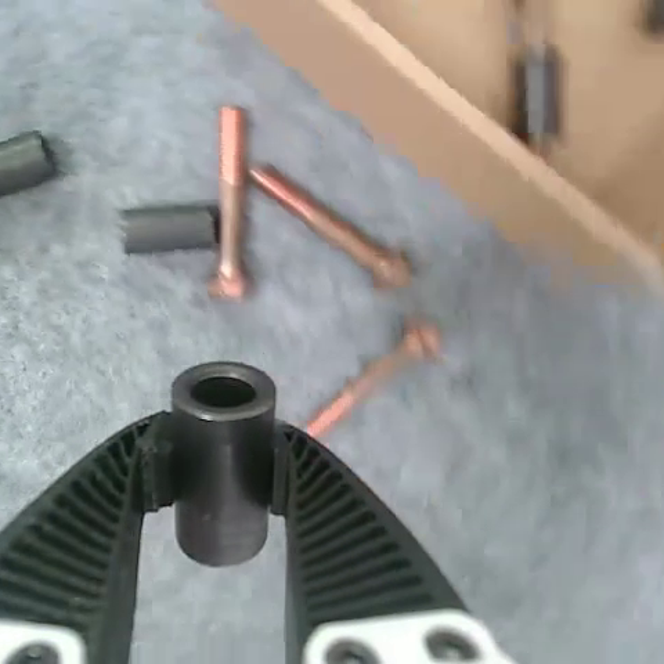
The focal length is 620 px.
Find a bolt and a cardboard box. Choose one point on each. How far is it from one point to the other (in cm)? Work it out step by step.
Bolt: at (389, 266), depth ~ 24.5 cm
Cardboard box: at (417, 68), depth ~ 18.1 cm
Difference across the image ~ 5.1 cm
Depth difference = 24.5 - 18.1 = 6.4 cm
Distance = sqrt(difference across the image**2 + depth difference**2) = sqrt(5.1**2 + 6.4**2) = 8.2 cm
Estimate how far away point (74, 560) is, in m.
0.088
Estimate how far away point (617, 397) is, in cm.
27.8
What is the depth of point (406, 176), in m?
0.254
